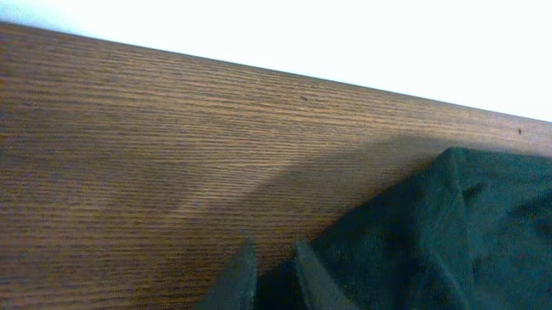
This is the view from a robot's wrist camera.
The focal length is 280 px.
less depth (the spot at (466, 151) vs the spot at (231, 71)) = spot at (231, 71)
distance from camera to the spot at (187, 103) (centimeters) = 14.0
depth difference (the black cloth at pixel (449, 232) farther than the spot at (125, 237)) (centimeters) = 6.0
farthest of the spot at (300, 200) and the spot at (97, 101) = spot at (300, 200)
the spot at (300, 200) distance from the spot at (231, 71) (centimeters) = 8.0
